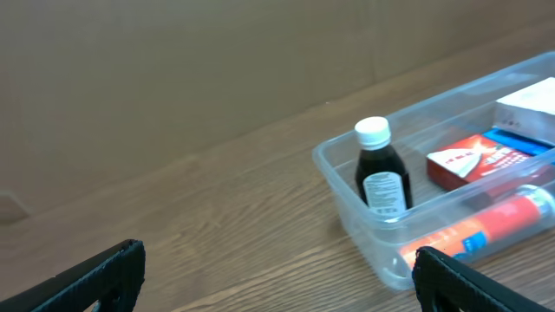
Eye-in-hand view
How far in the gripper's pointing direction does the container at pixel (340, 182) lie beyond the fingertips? ~13.1 cm
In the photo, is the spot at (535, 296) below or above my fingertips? below
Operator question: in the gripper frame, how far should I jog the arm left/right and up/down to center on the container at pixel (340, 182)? right by 5.2 cm; down by 5.0 cm
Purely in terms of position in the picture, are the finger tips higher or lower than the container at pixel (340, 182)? lower
